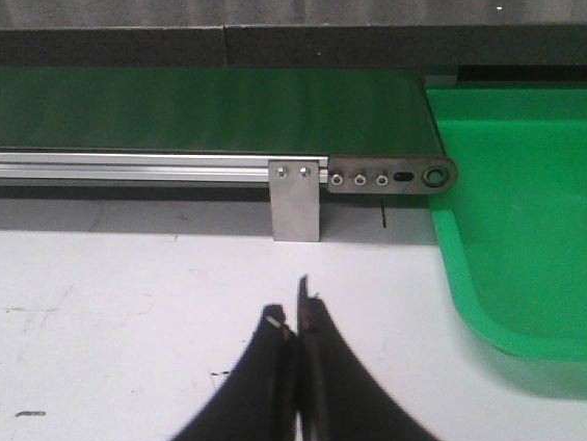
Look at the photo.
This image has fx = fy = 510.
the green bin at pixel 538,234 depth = 37.2 cm
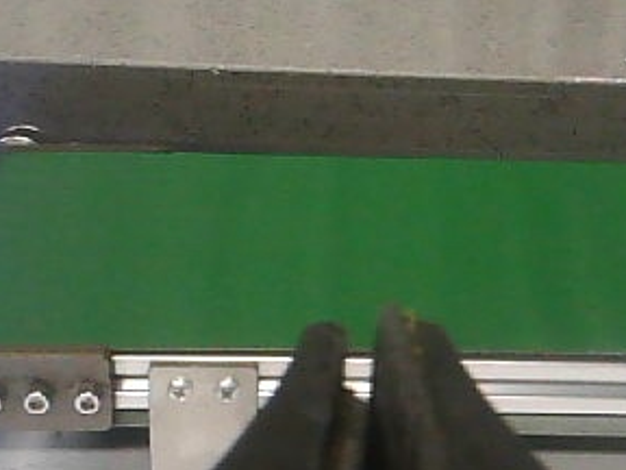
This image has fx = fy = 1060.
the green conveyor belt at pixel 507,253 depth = 39.5 cm
